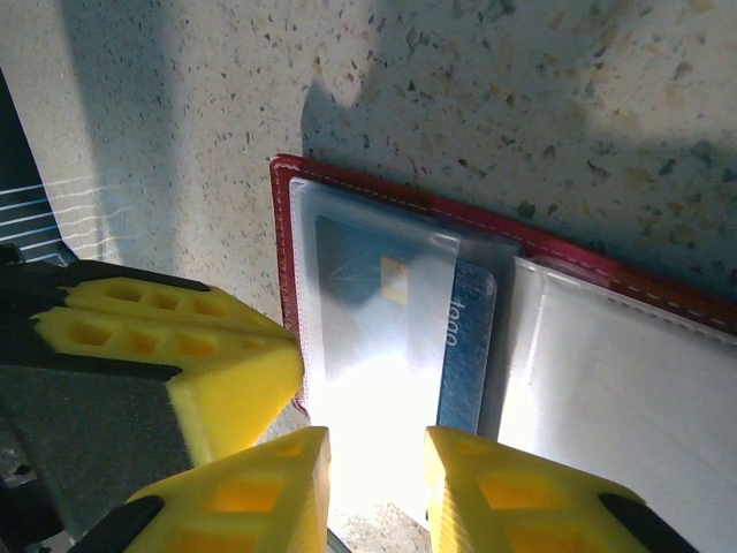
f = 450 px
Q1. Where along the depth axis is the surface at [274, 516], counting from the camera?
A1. It's 5.9cm away.

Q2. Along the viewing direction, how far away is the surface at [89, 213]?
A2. It's 37.8cm away.

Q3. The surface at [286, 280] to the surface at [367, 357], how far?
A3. It comes to 4.3cm.

